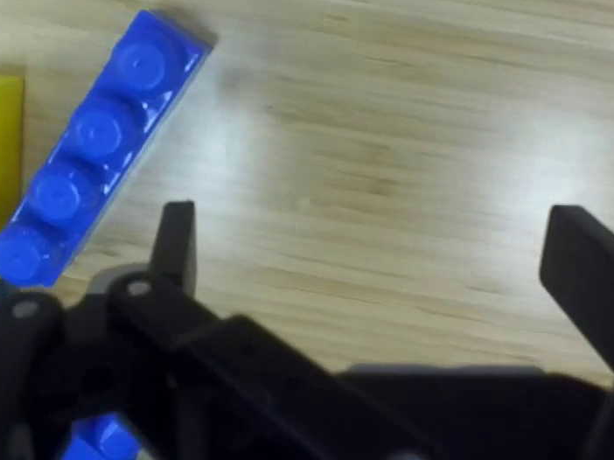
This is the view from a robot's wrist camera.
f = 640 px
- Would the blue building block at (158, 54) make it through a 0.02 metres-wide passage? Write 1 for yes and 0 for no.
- 0
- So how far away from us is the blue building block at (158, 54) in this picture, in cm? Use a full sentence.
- The z-distance from the camera to the blue building block at (158, 54) is 24.6 centimetres.
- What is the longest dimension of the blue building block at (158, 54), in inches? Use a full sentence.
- The actual length of the blue building block at (158, 54) is close to 4.9 inches.
